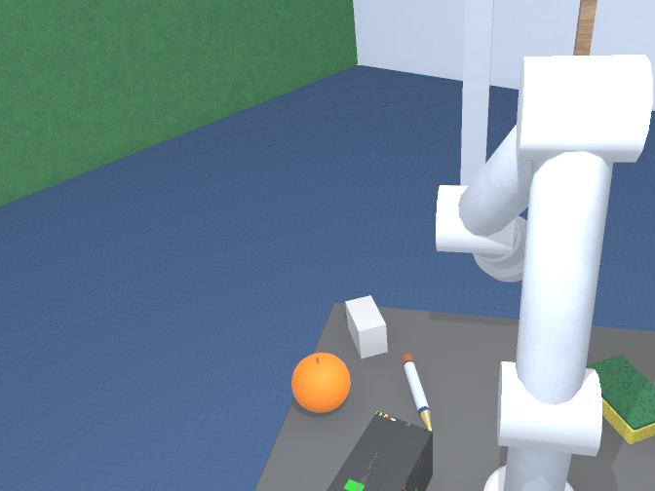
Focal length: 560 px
Query: Check: the sponge @ (633, 400) nearer than 0.9 metres to camera? (yes/no)
Result: yes
Query: What depth would a depth sensor at the camera report for point (239, 256)?
Result: ~2.570 metres
Query: Camera-to-point (386, 423) range?
Result: ~0.572 metres
